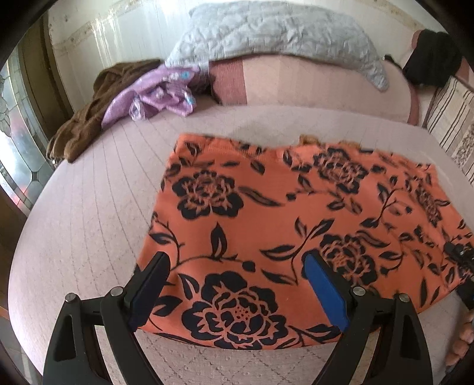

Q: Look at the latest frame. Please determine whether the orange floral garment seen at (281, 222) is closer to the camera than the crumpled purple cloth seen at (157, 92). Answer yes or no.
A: yes
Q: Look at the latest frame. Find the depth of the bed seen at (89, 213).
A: approx. 8.8 inches
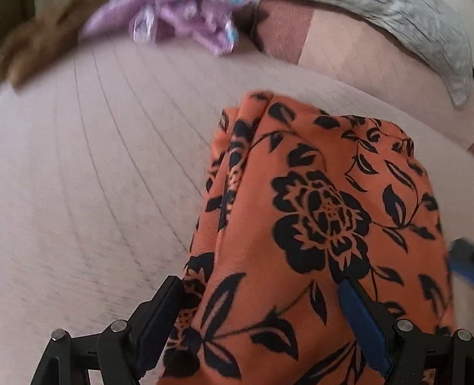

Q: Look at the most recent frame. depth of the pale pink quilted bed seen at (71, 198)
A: approx. 6.6 inches
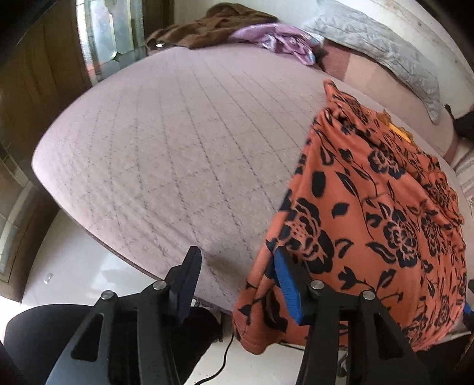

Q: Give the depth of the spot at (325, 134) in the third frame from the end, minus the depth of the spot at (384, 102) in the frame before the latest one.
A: -4.0 inches
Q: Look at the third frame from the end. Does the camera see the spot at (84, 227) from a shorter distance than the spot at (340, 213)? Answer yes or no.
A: no
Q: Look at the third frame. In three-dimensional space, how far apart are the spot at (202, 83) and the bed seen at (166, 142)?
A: approx. 6.2 inches
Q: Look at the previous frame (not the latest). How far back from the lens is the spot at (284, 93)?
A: approx. 12.3 inches
